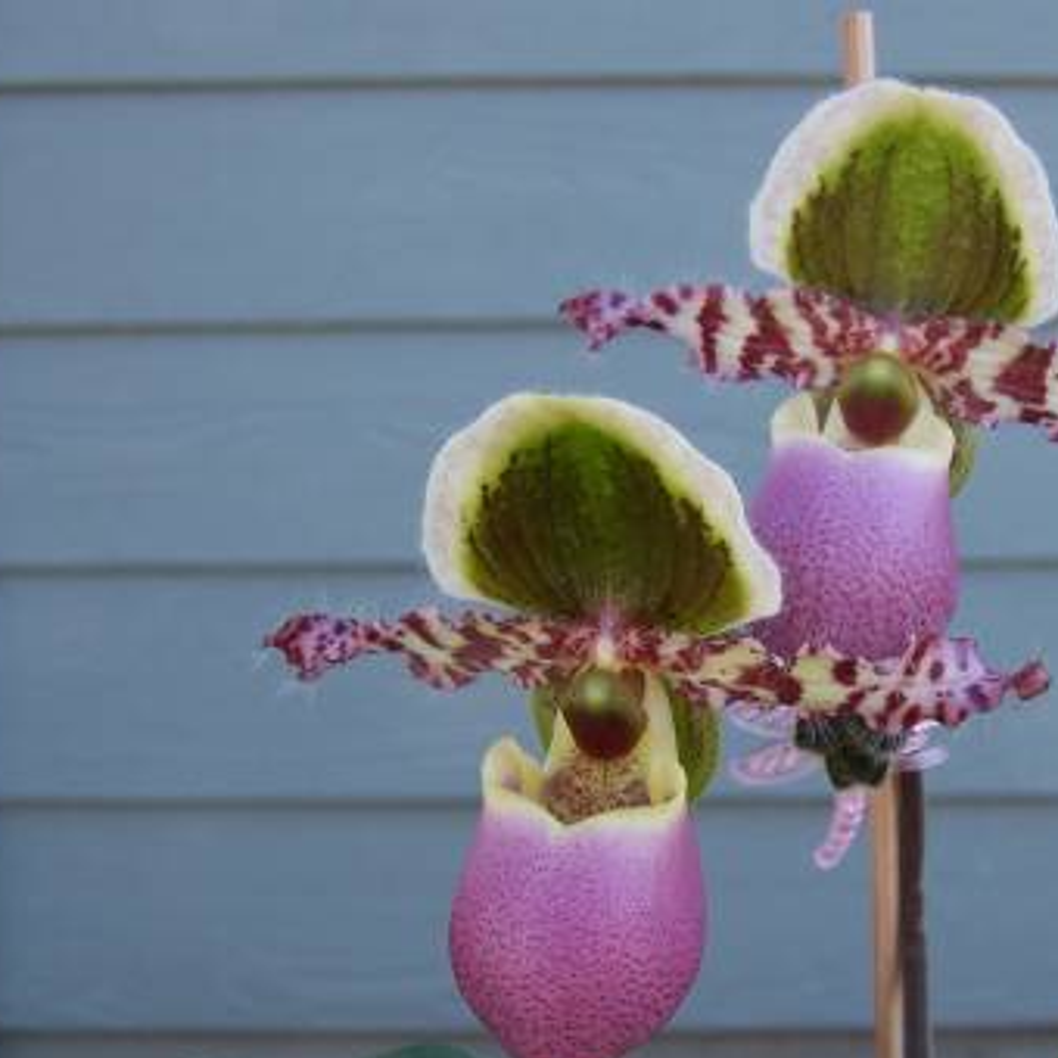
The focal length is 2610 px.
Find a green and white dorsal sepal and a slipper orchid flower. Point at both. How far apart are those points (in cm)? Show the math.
Green and white dorsal sepal: pixel (592, 518), depth ≈ 30.9 cm
Slipper orchid flower: pixel (605, 707), depth ≈ 32.5 cm
Difference across the image ≈ 2.3 cm
Depth difference = 32.5 - 30.9 = 1.6 cm
Straight-line distance = √(difference across the image² + depth difference²) = √(2.3² + 1.6²) = 2.8 cm
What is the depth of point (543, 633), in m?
0.319
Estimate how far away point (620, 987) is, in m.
0.304
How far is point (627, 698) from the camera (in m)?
0.326
